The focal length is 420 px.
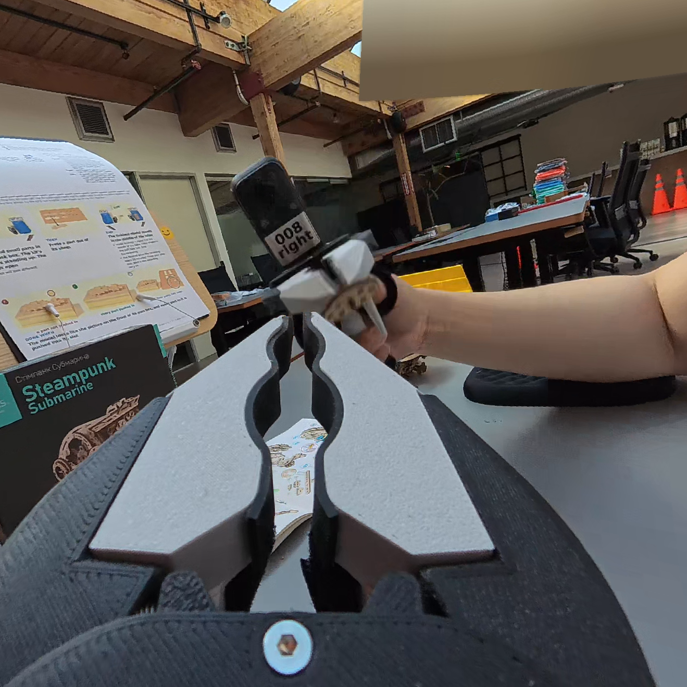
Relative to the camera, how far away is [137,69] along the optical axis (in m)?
4.596

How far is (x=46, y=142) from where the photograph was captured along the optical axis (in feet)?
2.166

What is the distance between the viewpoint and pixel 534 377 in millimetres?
457

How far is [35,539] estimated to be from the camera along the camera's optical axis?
2.38 inches

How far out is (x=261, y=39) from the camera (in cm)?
469.3

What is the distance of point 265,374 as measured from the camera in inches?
4.02

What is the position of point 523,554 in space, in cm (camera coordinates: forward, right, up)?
(6.6, 2.7, -3.2)

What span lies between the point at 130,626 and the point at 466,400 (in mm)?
465

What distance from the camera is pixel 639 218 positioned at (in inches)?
138.54

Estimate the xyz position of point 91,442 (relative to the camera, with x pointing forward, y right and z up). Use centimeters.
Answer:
(36.1, -23.5, -9.2)

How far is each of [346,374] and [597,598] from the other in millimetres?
61

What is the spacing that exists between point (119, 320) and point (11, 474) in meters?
0.291

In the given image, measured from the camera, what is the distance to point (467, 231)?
8.504ft

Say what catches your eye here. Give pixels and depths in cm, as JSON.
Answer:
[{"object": "grey table", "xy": [613, 477], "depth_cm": 31.1}]

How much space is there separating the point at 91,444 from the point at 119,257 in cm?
34.1
